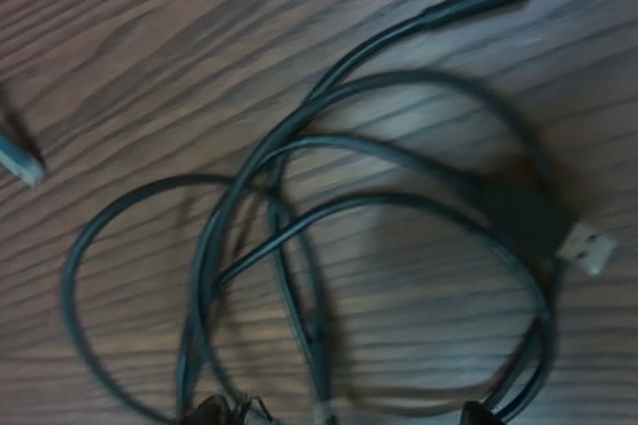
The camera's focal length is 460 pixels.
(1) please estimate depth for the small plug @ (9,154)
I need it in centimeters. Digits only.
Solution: 19.9
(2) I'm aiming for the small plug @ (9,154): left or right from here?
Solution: left
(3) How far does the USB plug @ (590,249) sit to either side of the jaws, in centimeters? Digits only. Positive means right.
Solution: +7.1
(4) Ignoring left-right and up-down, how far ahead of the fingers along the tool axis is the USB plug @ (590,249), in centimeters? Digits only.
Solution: 5.6
